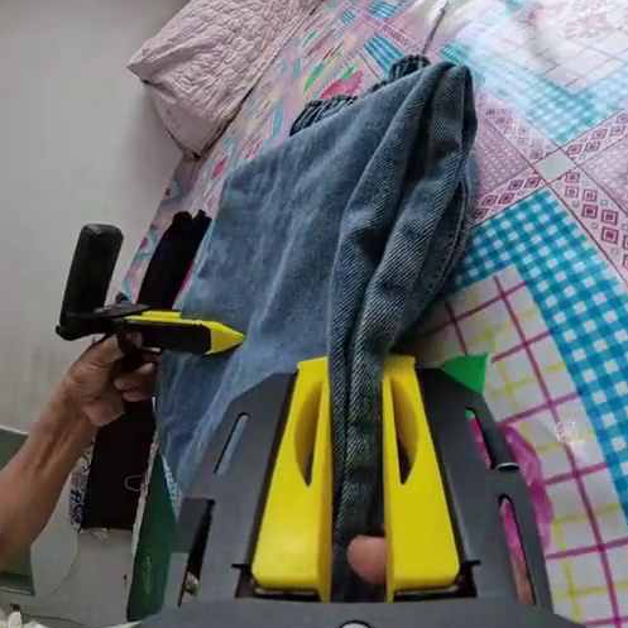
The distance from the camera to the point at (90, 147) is 1.755 meters.
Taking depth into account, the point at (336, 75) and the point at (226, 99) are 1.184 meters apart.
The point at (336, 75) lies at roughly 0.596 meters from the camera.
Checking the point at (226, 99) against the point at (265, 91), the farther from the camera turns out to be the point at (226, 99).
